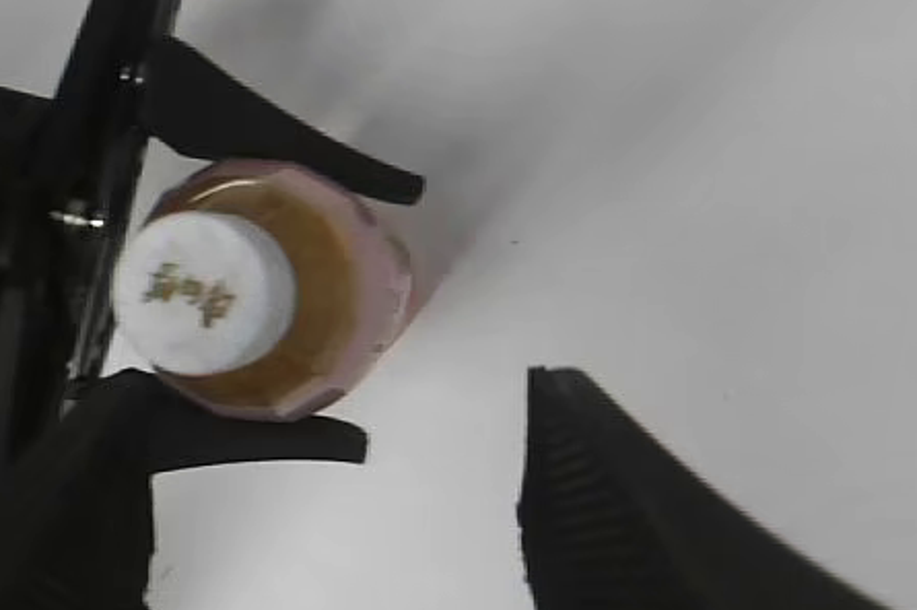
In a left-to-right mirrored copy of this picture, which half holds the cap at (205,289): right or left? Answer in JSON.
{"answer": "right"}

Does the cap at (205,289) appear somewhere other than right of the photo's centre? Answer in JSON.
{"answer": "yes"}

